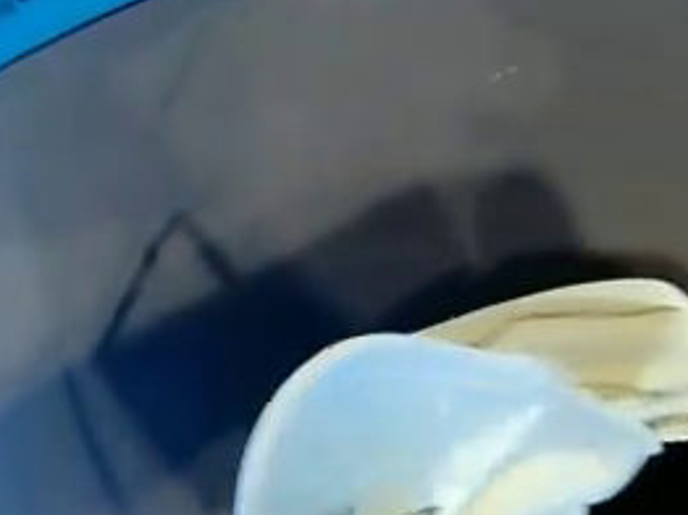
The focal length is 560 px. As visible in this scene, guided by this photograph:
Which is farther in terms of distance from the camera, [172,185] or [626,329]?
[172,185]

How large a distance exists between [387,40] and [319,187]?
0.244 feet

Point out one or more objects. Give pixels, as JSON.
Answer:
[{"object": "tongue", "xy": [397, 453]}]

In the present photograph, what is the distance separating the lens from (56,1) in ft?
0.940

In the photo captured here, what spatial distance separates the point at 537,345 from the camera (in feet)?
0.505

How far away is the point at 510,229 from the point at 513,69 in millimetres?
69

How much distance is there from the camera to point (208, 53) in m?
0.274

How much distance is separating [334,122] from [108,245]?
138 mm

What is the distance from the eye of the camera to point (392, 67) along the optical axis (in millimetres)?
235

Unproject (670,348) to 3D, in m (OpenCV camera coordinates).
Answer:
(0.094, 0.024, 0.139)

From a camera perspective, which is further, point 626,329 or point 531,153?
point 531,153

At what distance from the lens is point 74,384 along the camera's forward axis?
28.1 centimetres

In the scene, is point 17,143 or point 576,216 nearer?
point 576,216

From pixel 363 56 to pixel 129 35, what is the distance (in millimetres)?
155

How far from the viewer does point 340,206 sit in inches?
9.26

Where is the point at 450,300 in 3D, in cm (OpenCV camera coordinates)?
(4.1, 1.7, 21.3)

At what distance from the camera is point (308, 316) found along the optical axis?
0.768ft

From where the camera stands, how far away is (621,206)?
194mm
